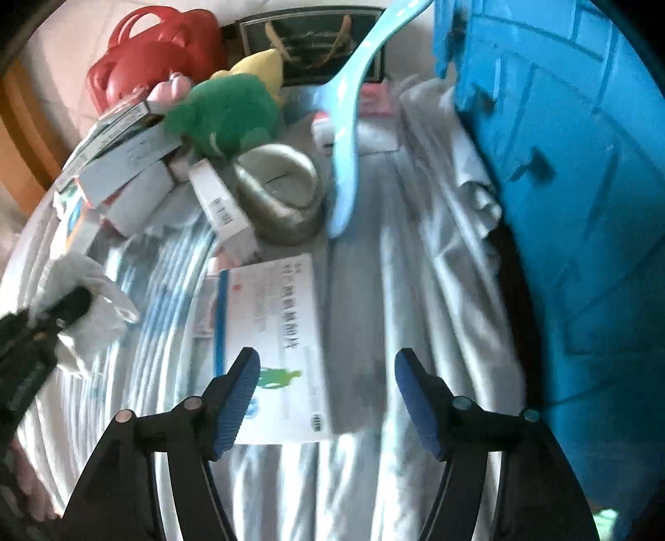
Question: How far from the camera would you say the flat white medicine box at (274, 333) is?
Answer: 14.8 centimetres

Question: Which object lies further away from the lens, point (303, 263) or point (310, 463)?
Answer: point (303, 263)

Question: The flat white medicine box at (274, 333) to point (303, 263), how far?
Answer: 5.0 centimetres

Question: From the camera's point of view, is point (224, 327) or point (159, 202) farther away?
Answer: point (159, 202)

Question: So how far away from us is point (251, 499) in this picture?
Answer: 11.1 centimetres

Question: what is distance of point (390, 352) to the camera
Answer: 14.8 centimetres

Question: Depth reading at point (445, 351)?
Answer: 14.0 centimetres

